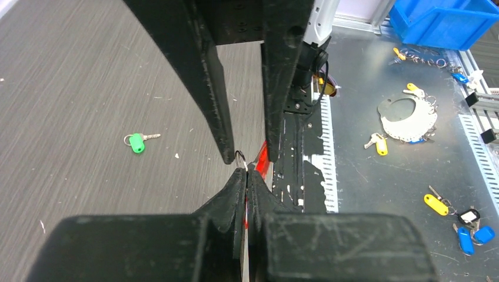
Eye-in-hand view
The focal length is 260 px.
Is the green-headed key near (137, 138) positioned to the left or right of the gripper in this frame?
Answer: left
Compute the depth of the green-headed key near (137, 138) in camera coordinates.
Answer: 49.9 cm
